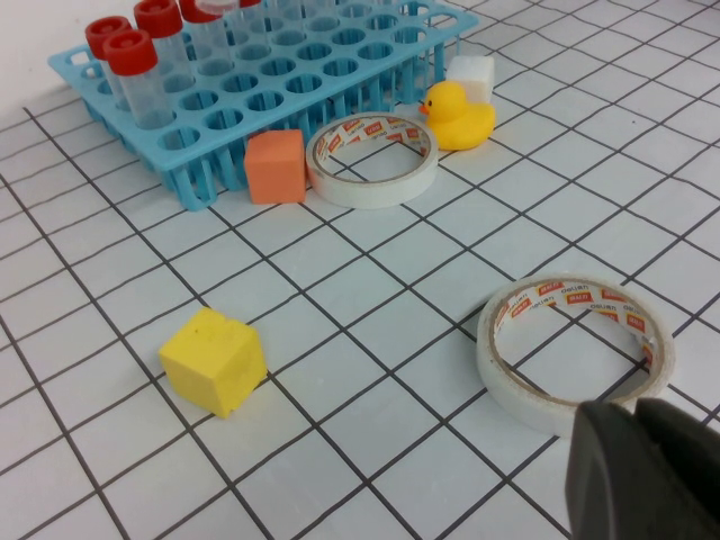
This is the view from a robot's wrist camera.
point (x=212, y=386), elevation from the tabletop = 3 cm
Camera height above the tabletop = 28 cm
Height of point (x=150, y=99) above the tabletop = 7 cm
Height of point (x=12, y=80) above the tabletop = 2 cm
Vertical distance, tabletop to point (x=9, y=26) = 6 cm
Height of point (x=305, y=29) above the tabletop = 5 cm
